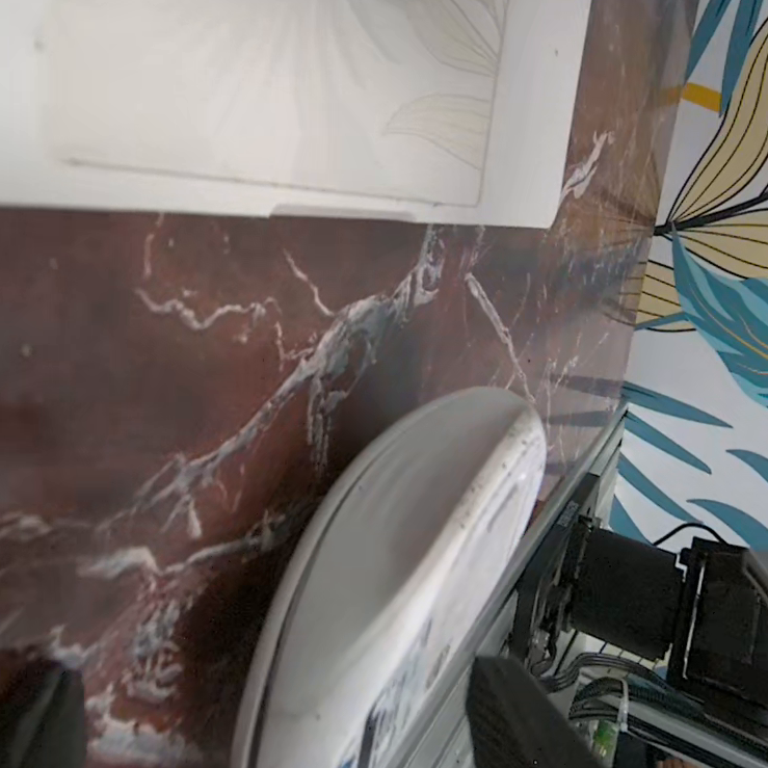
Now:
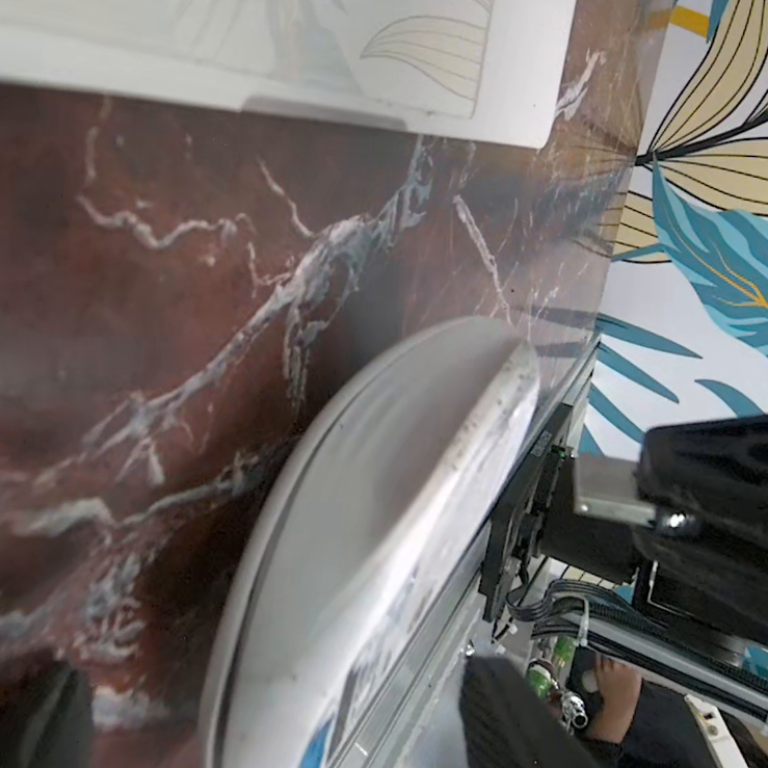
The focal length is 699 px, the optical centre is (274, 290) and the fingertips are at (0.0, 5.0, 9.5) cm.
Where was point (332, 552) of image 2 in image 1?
[351, 602]
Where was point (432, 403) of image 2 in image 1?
[442, 467]
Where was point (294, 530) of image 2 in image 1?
[317, 581]
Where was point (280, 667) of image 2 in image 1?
[304, 706]
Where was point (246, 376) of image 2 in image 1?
[274, 441]
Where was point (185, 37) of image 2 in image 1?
[224, 157]
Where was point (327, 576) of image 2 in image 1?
[347, 624]
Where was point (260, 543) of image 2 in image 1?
[287, 592]
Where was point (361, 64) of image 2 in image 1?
[381, 142]
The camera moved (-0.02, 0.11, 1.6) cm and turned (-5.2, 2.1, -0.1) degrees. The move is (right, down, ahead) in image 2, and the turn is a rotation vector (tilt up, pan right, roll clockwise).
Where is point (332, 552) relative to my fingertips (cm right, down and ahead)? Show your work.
Match in image 1: (351, 602)
Lens distortion: small, but non-square pixels can throw off triangulation
Estimated depth ≈ 10.8 cm
Right of the camera ≈ 0.9 cm
Down from the camera ≈ 3.8 cm
From the fingertips = (right, down, depth) - fingertips = (0.9, 3.8, 10.8) - (0.0, 5.0, 9.5) = (0.9, -1.2, 1.3) cm
If I closed now, would that point be between the fingertips? no
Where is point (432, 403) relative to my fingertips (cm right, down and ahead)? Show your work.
Match in image 1: (442, 467)
Lens distortion: small
With the camera's turn undone = (442, 467) rotated by (5.2, -2.1, 0.1) degrees = (412, 400)
Shift in x = 412 - 432 = -20 px
Pixels from centre = 412 - 274 = 138 px
Depth = (focal length · move right - pixels from centre · move ahead) / shift = (699 · (-0.02) - 138 · 1.6) / (-20) = (-13.98 - 220.8) / (-20) = -234.78 / (-20) = 11.7 cm
Right of the camera = (x - centre x) · depth / focal length = (432 - 274) · 11.7 / 699 = 2.6 cm
Down from the camera = (y - centre y) · depth / focal length = (403 - 290) · 11.7 / 699 = 1.9 cm
From the fingertips = (right, down, depth) - fingertips = (2.6, 1.9, 11.7) - (0.0, 5.0, 9.5) = (2.6, -3.1, 2.2) cm
If I closed now, would that point be between the fingertips? no
